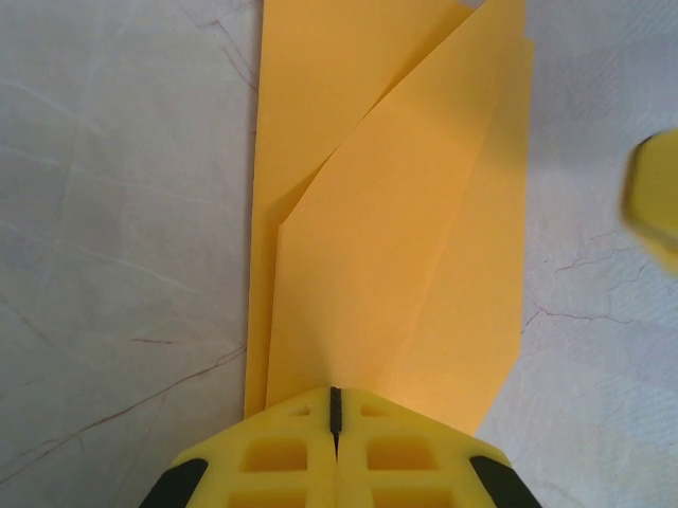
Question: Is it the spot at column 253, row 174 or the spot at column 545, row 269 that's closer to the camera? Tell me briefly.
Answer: The spot at column 253, row 174, it seems.

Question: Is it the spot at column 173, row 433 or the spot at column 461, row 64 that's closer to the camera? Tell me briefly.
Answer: The spot at column 173, row 433, it seems.

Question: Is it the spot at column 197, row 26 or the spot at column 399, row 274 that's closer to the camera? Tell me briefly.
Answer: The spot at column 197, row 26, it seems.

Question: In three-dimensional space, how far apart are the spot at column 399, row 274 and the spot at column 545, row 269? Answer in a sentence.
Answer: That's roughly 0.073 m.

